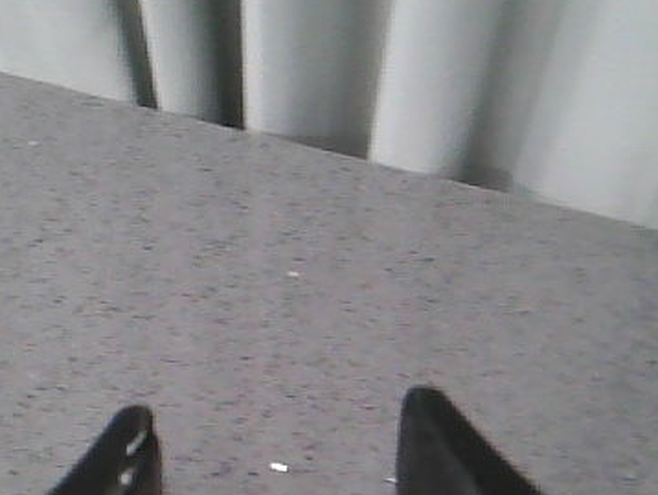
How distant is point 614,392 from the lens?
1.442ft

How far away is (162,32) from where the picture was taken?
1.771 ft

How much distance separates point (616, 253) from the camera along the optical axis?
500 millimetres

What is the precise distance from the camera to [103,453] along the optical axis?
96 mm

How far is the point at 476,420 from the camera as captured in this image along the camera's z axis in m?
0.426

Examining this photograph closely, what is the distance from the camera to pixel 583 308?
0.474 m

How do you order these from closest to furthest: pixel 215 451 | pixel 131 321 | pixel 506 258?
pixel 215 451 < pixel 131 321 < pixel 506 258

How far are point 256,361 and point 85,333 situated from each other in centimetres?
8.9

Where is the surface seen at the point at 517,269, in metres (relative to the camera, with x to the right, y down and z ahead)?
(0.100, 0.012, 0.490)

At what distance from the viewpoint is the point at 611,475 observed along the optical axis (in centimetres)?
41.0

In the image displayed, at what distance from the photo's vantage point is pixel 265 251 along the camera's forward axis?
1.622 feet

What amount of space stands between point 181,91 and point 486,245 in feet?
0.713

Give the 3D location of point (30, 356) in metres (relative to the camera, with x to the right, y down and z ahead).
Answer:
(-0.148, 0.054, 0.443)

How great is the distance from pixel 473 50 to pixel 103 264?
232 millimetres

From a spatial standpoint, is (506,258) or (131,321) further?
(506,258)

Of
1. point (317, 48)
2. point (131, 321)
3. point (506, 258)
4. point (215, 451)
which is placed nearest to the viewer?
point (215, 451)

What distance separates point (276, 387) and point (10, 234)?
18.2 cm

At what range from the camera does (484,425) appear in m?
0.425

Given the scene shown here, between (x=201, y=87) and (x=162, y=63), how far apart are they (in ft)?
0.099

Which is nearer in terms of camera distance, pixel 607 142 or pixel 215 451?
pixel 215 451

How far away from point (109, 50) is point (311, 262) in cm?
20.0

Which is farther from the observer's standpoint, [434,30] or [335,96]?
[335,96]

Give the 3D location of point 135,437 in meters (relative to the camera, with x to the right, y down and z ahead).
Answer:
(-0.021, 0.021, 0.099)
